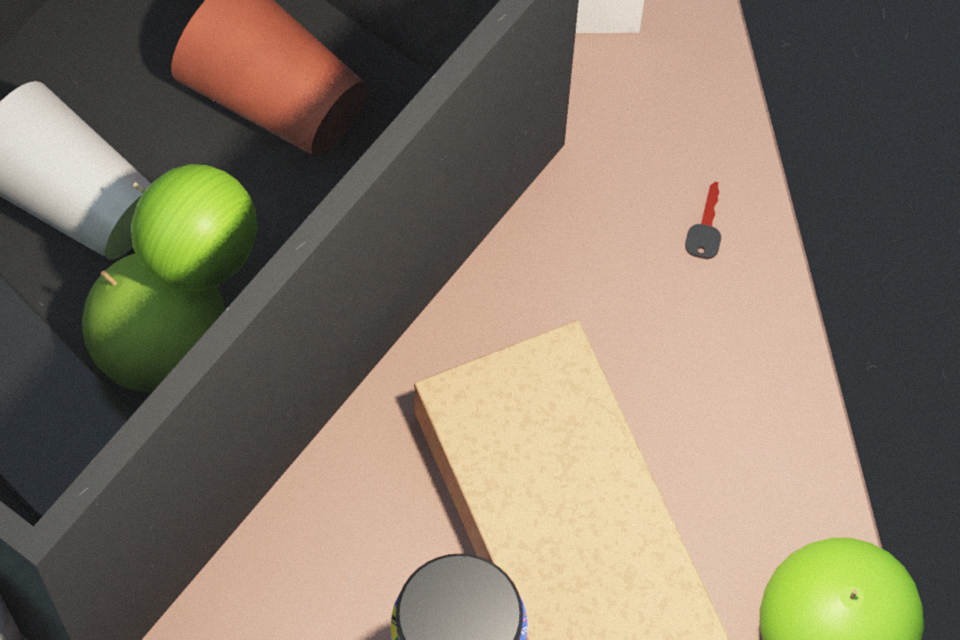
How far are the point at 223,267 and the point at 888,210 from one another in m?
1.062

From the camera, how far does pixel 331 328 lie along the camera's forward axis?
1.318 m

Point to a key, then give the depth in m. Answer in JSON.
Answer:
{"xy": [705, 230], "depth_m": 1.463}

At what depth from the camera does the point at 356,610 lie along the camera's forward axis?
1380mm

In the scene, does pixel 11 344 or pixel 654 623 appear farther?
pixel 11 344

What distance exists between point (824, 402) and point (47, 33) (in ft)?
1.592

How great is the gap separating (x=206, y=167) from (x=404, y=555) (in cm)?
22.9

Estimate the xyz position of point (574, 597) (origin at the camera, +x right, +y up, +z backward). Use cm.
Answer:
(4.8, -14.0, -133.5)

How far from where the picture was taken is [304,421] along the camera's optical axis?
1380 millimetres

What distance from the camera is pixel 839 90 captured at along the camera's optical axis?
2.324 m

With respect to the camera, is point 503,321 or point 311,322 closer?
point 311,322

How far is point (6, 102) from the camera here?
1415 millimetres

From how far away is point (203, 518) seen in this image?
1.332 metres

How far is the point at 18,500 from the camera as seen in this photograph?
1.397 meters

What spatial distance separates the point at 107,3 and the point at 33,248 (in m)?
0.157

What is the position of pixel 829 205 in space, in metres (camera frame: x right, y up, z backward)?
(0.301, 0.099, -2.281)

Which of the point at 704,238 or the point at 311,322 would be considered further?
the point at 704,238

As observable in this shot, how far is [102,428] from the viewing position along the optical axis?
1.404 m
